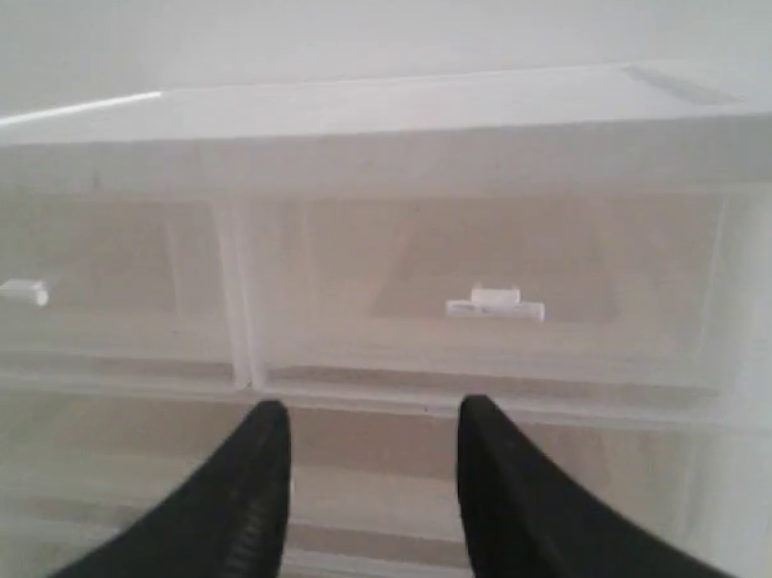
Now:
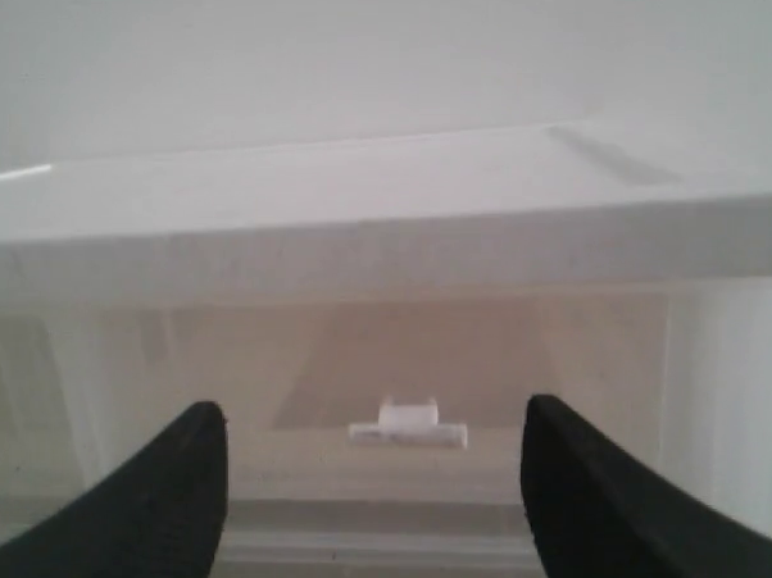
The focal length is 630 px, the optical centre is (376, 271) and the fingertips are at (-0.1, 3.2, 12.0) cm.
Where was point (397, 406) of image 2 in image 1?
[486, 289]
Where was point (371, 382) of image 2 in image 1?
[461, 271]
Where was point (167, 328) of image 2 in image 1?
[303, 218]
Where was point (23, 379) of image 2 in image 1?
[188, 258]
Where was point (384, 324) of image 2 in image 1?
[476, 223]
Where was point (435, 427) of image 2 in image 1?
[517, 305]
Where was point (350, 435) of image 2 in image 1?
[448, 308]
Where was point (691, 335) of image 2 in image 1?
[738, 231]
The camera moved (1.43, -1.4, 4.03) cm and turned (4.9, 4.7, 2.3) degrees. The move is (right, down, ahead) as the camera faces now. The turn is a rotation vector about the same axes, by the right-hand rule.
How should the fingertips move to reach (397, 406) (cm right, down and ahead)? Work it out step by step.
Same point in image 1: (486, 289)
Lens distortion: small
With the camera's turn undone = (486, 289) rotated by (-4.9, -4.7, -2.3) degrees = (436, 339)
Disparity in y = 339 - 406 = -67 px
Pixels from centre = 339 - 271 = 68 px
Depth = (focal length · move down - pixels from centre · move ahead) / disparity = (630 · (-1.4) - 68 · 4.03) / (-67) = (-882 - 274.04) / (-67) = -1156.04 / (-67) = 17.3 cm
Right of the camera = (x - centre x) · depth / focal length = (397 - 376) · 17.3 / 630 = 0.6 cm
Down from the camera = (y - centre y) · depth / focal length = (406 - 271) · 17.3 / 630 = 3.7 cm
From the fingertips = (right, down, depth) - fingertips = (0.6, 3.7, 17.3) - (-0.1, 3.2, 12.0) = (0.7, 0.5, 5.3) cm
Between the fingers? no
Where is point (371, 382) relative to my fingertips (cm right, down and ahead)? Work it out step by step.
Same point in image 1: (461, 271)
Lens distortion: small
With the camera's turn undone = (461, 271) rotated by (-4.9, -4.7, -2.3) degrees = (410, 322)
Disparity in y = 322 - 382 = -60 px
Pixels from centre = 322 - 271 = 51 px
Depth = (focal length · move down - pixels from centre · move ahead) / disparity = (630 · (-1.4) - 51 · 4.03) / (-60) = (-882 - 205.53) / (-60) = -1087.53 / (-60) = 18.1 cm
Right of the camera = (x - centre x) · depth / focal length = (371 - 376) · 18.1 / 630 = -0.1 cm
Down from the camera = (y - centre y) · depth / focal length = (382 - 271) · 18.1 / 630 = 3.2 cm
From the fingertips = (right, down, depth) - fingertips = (-0.1, 3.2, 18.1) - (-0.1, 3.2, 12.0) = (0.0, 0.0, 6.1) cm
Between the fingers? no
